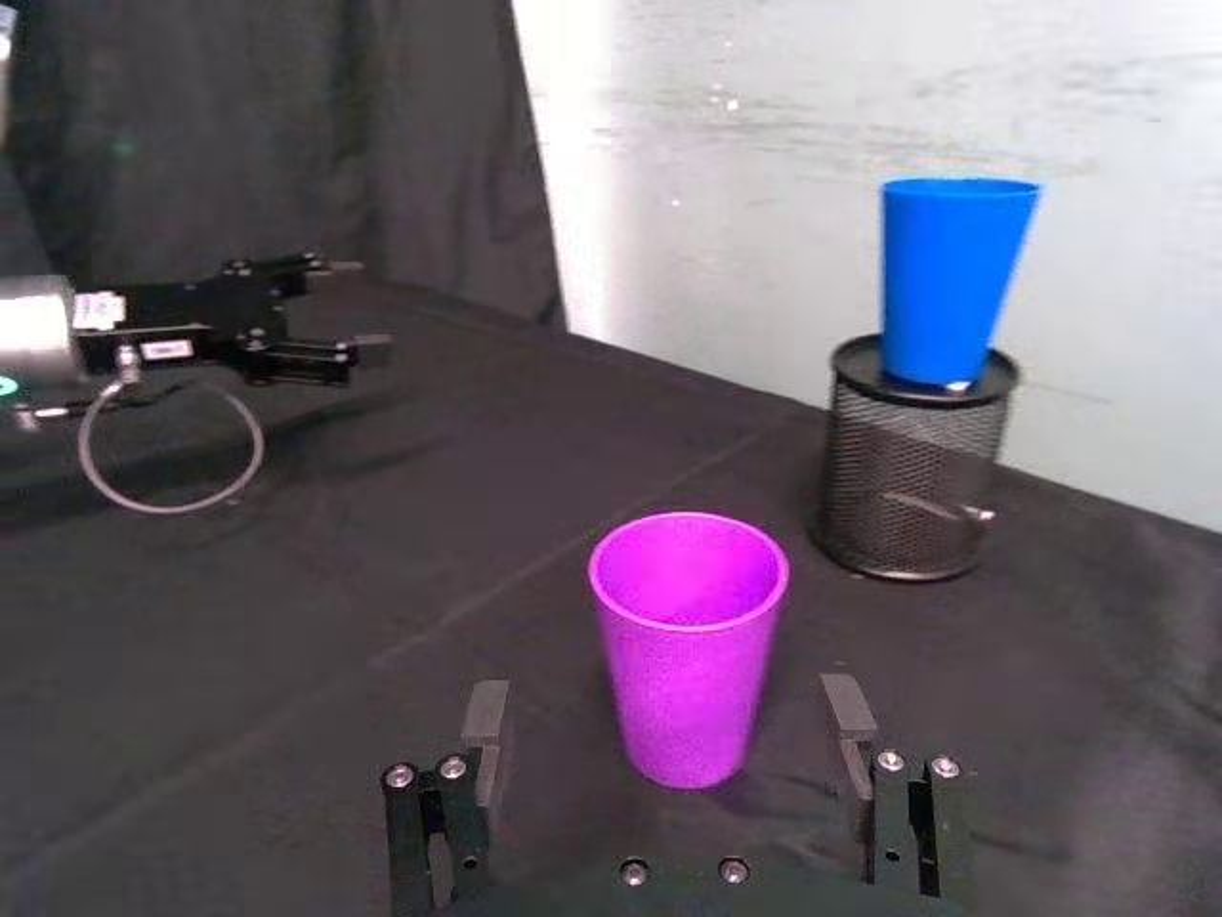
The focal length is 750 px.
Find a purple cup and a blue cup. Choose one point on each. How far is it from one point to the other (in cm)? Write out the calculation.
Purple cup: pixel (690, 583), depth ≈ 28.3 cm
Blue cup: pixel (951, 230), depth ≈ 29.8 cm
Offset in the image plane ≈ 17.4 cm
Depth offset = 29.8 − 28.3 = 1.5 cm
Total distance = √(offset in the image plane² + depth offset²) = √(17.4² + 1.5²) = 17.5 cm
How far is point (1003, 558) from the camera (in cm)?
37.5
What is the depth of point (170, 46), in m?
0.720
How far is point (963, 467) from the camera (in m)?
0.335
